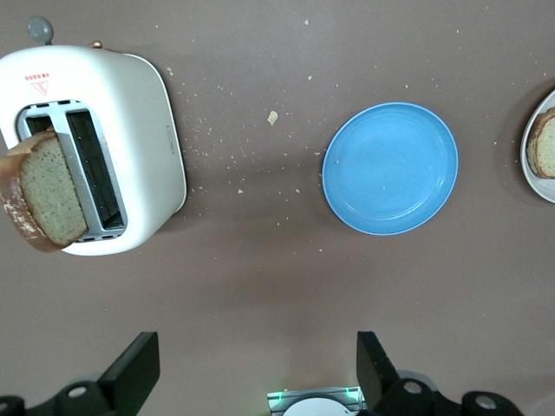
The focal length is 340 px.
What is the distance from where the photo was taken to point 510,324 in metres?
0.608

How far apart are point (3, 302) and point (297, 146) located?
1.929 feet

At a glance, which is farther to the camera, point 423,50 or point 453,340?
point 453,340

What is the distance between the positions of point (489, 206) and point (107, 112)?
550 millimetres

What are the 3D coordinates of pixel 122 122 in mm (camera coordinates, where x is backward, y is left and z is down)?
(-340, 161, -91)

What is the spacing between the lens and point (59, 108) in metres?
0.332

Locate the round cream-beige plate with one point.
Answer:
(545,188)

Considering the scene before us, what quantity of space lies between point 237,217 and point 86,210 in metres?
0.224

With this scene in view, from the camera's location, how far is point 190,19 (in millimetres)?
442

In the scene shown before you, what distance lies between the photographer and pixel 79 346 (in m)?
0.628

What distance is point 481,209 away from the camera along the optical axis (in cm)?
53.3

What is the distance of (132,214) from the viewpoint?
36.5cm

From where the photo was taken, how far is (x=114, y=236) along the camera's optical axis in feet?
1.242

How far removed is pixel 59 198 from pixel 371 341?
33.1 cm

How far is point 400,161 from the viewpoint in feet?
1.646

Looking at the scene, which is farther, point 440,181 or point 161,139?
point 440,181

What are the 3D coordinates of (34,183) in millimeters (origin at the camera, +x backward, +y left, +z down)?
(-300, 222, -26)

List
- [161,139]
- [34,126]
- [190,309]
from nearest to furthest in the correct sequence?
[34,126] → [161,139] → [190,309]
